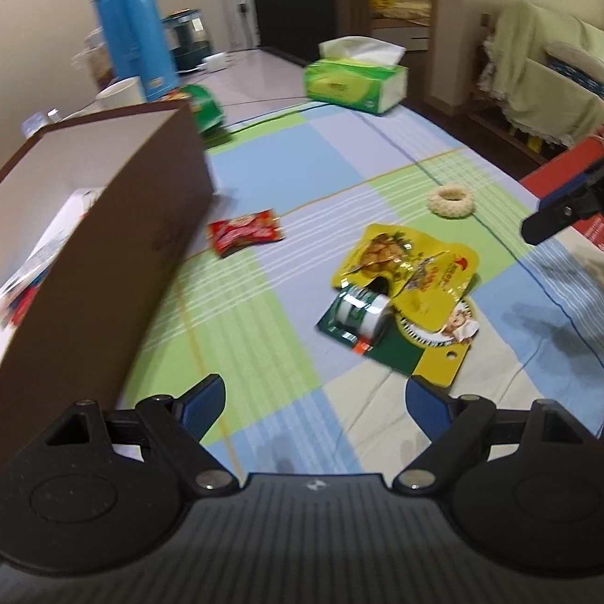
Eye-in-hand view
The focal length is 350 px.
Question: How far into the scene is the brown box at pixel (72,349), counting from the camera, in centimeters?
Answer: 18.6 centimeters

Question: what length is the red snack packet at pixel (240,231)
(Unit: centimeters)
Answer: 6.7 centimeters

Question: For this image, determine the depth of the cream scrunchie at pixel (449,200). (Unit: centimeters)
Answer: 34.0 centimeters

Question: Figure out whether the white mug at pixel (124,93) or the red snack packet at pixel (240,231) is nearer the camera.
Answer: the red snack packet

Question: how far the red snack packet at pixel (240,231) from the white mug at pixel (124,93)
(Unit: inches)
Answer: 17.1 inches

